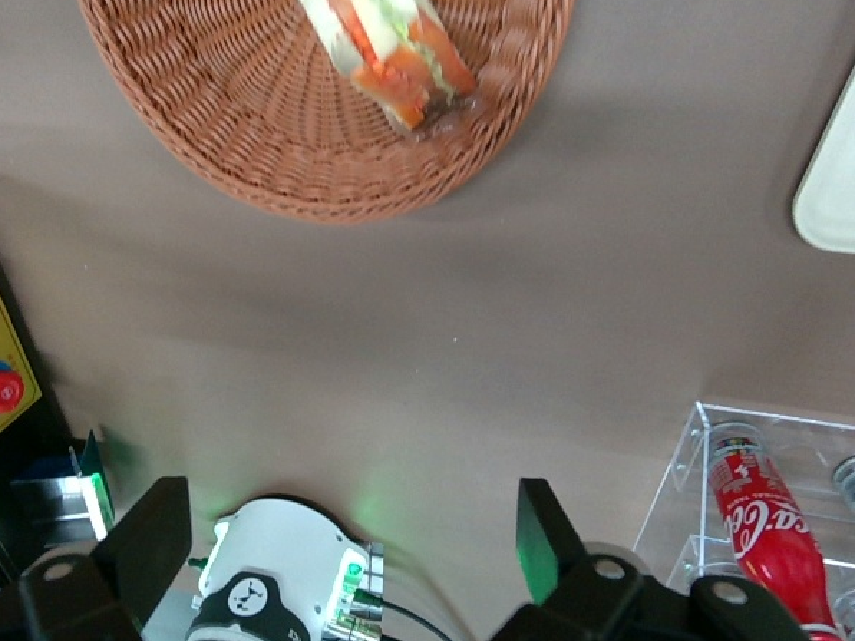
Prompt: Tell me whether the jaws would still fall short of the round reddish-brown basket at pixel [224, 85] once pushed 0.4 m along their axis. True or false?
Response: False.

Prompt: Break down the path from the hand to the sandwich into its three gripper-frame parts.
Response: Right 0.005 m, up 0.159 m, forward 0.116 m.

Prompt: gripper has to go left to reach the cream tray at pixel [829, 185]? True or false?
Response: False.

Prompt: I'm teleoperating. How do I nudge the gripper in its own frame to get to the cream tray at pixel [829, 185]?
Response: Right 0.286 m, up 0.097 m, forward 0.204 m.

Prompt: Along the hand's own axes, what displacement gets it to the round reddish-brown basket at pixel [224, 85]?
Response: Left 0.110 m, up 0.169 m, forward 0.261 m.

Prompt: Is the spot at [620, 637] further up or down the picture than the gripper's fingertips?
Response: Down.

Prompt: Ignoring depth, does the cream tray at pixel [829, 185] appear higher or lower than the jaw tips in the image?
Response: Higher.

